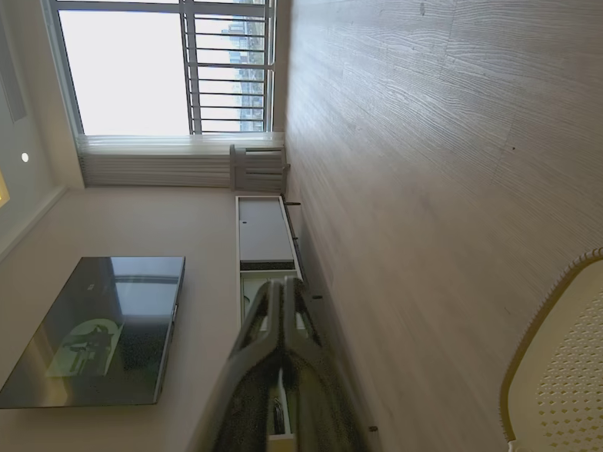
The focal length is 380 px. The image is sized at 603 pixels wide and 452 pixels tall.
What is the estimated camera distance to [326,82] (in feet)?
6.825

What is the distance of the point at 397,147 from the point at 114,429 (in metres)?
1.672

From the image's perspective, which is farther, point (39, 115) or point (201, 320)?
point (39, 115)

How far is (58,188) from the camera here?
11.964 feet

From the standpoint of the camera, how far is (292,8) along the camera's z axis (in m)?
3.160

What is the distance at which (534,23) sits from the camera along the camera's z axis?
63.0 cm

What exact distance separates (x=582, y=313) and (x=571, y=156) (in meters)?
0.276

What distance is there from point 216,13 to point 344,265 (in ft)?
9.510

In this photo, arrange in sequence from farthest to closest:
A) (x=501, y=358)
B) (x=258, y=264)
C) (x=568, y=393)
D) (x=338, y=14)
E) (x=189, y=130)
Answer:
1. (x=189, y=130)
2. (x=258, y=264)
3. (x=338, y=14)
4. (x=501, y=358)
5. (x=568, y=393)

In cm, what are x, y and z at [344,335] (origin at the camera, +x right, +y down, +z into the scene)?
(21.3, 54.4, 188.8)

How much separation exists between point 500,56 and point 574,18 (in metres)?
0.166

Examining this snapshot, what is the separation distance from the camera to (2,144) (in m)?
2.948

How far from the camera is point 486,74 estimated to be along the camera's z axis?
0.760 meters

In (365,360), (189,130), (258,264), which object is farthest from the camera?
(189,130)

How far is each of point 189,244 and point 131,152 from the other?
1.397 meters

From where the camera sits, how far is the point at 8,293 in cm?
238.7

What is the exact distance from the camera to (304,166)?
111.29 inches

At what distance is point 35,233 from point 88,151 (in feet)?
3.307

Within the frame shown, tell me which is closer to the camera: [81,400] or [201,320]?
[81,400]

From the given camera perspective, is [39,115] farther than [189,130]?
No

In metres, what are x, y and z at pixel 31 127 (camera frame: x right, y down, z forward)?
(-2.462, -0.897, 3.295)

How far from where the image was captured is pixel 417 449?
44.04 inches

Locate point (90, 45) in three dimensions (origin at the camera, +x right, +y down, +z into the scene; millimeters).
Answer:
(-1971, -1687, 3406)
